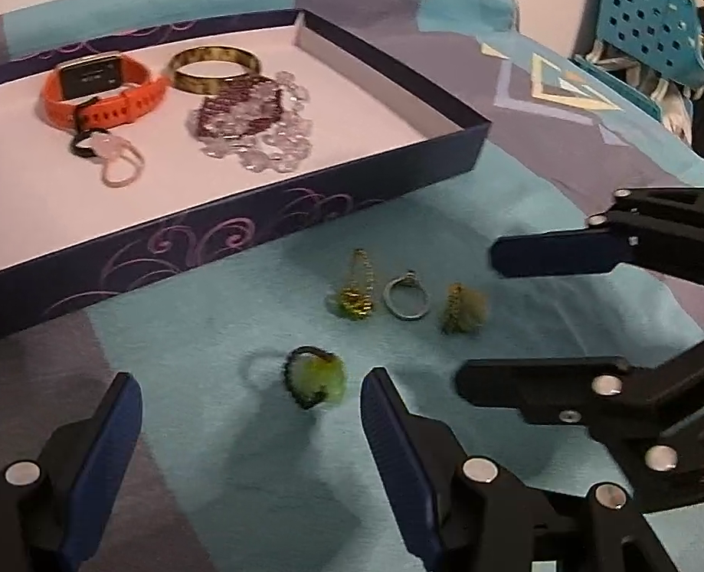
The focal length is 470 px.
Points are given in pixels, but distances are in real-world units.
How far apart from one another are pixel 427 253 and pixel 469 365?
0.248 feet

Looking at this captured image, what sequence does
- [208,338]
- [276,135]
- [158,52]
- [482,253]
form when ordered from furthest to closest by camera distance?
[158,52]
[276,135]
[482,253]
[208,338]

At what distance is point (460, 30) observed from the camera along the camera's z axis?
51.8 centimetres

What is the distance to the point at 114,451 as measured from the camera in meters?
0.088

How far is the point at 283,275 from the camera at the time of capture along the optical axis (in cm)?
17.8

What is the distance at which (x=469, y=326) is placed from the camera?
0.176 meters

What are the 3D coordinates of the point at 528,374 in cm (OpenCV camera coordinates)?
(5.2, 2.5, 12.9)

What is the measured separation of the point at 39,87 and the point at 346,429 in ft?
0.858

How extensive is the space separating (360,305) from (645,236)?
11.5 cm

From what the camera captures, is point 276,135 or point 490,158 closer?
point 276,135

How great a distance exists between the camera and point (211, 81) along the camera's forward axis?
0.818 ft

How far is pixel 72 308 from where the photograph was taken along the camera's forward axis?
0.468 feet

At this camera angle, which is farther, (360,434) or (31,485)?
(360,434)

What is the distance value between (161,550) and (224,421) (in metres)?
0.044

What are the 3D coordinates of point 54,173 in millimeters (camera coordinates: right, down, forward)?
(-138, -53, 185)

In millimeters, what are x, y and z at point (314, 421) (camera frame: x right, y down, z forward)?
(-11, 42, 142)

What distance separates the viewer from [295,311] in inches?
6.63

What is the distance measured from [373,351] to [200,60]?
0.792ft

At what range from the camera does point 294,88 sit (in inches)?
10.85

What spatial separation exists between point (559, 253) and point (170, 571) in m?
0.173

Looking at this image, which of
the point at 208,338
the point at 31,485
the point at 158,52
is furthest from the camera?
the point at 158,52

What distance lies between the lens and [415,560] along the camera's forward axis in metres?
0.119

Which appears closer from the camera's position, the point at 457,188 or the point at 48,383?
the point at 48,383
